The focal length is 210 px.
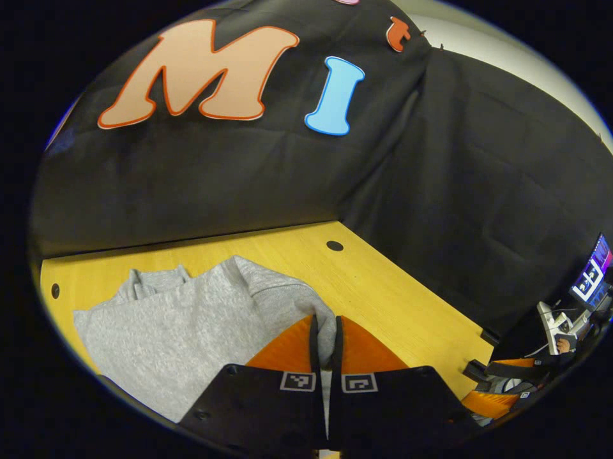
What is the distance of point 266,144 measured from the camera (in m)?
0.39

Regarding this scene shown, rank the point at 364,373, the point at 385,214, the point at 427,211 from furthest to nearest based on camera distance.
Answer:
1. the point at 385,214
2. the point at 427,211
3. the point at 364,373

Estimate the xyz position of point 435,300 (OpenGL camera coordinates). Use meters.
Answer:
(0.339, -0.217, -0.434)

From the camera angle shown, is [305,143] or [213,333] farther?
[305,143]

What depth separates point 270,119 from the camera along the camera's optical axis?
356 millimetres

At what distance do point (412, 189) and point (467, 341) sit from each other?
587mm

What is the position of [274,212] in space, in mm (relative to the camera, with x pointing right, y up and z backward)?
(-81, 48, -505)

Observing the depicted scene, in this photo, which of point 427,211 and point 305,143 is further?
point 427,211

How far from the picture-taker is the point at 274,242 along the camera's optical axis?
20.13 inches

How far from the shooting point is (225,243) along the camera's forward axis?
0.46 m

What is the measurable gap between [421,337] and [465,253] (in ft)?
1.44

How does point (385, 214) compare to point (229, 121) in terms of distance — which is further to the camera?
point (385, 214)

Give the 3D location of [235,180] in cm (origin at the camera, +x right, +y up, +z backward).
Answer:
(-15.1, 11.5, -39.9)

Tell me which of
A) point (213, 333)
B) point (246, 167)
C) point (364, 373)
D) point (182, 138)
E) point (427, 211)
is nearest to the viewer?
point (364, 373)

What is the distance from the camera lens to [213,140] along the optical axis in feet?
1.06

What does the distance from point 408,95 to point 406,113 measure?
86 mm

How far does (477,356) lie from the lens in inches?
10.01

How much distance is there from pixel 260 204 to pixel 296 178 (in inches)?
4.47

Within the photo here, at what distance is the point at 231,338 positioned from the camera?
0.20 m

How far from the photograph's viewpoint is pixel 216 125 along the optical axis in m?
0.30

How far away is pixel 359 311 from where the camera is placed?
37.2 cm

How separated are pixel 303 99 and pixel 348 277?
1.560ft

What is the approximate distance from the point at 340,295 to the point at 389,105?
0.65 meters
